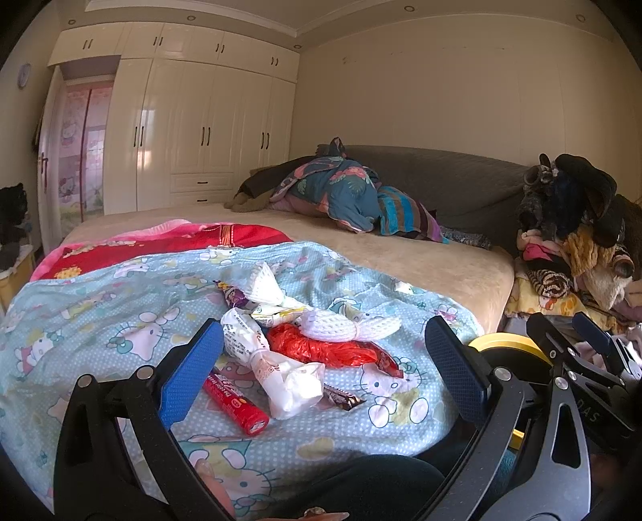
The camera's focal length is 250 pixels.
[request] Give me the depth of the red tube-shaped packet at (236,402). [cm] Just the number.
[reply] 20.5
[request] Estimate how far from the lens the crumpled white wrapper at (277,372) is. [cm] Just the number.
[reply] 23.0
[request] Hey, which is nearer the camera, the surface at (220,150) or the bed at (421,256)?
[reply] bed at (421,256)
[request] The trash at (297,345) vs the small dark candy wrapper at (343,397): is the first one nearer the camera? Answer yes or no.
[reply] no
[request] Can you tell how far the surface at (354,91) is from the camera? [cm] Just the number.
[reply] 227.2
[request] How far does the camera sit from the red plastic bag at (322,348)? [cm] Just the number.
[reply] 30.1
